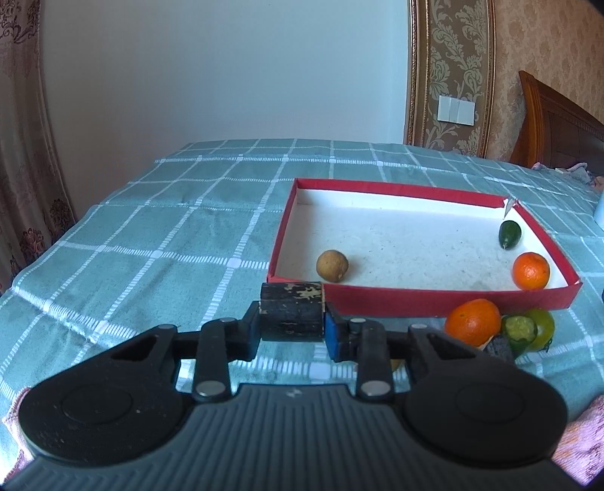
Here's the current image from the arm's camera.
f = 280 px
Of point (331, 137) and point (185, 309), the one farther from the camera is point (331, 137).
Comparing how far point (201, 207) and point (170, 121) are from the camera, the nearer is point (201, 207).
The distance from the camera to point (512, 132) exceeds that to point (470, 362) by 84.0 centimeters.
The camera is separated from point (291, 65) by 72.2 centimeters.
